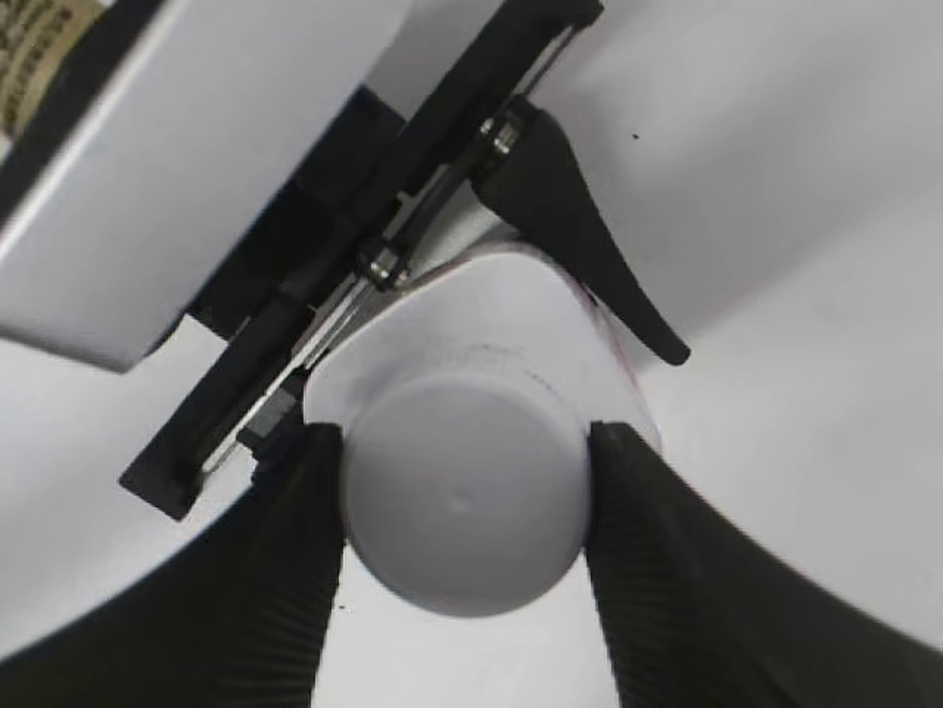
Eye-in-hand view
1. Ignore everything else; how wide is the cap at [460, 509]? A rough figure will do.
approx. 35mm
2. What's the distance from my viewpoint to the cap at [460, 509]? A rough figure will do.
approx. 104mm
